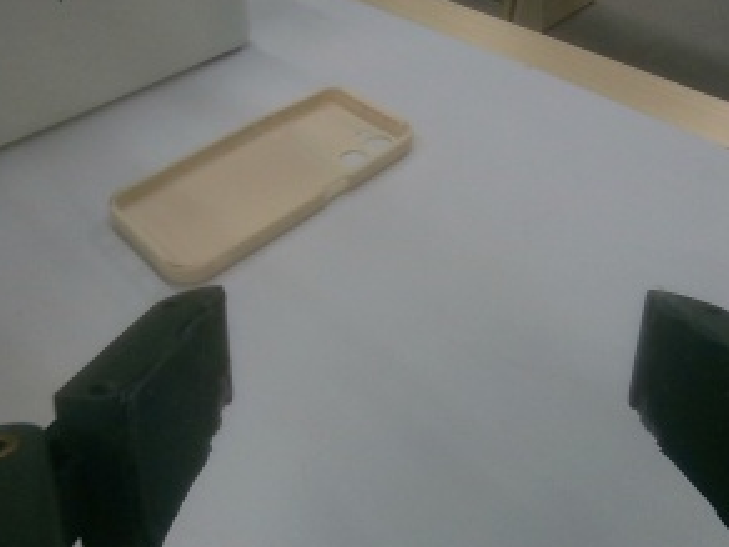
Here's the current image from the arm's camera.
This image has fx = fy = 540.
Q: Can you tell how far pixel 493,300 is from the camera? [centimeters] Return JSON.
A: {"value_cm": 25.5}
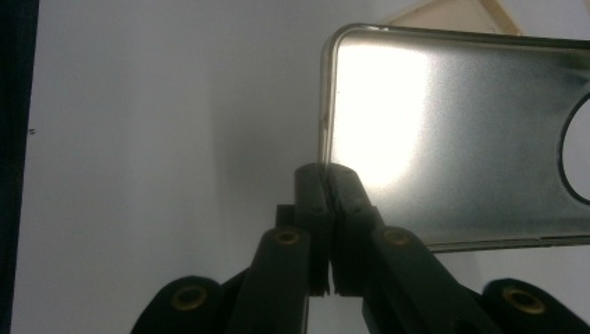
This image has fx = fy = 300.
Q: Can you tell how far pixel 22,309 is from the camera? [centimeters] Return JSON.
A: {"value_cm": 13.7}
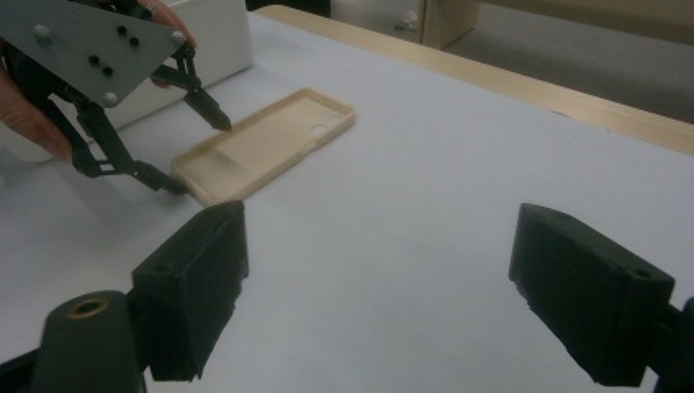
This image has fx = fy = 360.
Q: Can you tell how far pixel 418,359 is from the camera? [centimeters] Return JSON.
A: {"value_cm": 19.8}
